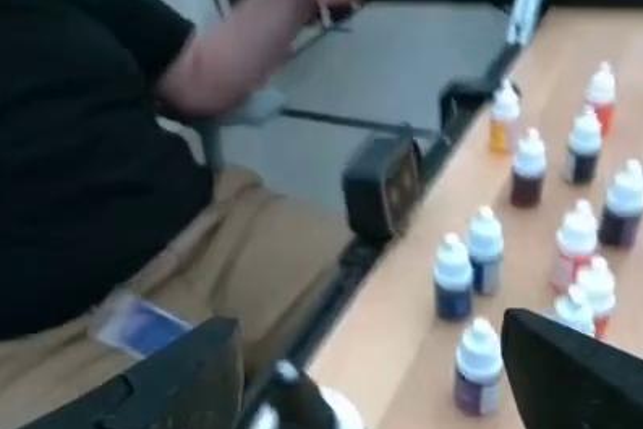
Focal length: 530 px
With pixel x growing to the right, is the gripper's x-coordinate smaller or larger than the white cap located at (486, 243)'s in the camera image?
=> Smaller
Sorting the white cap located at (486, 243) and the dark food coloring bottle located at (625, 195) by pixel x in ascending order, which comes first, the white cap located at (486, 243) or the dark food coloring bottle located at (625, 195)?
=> The white cap
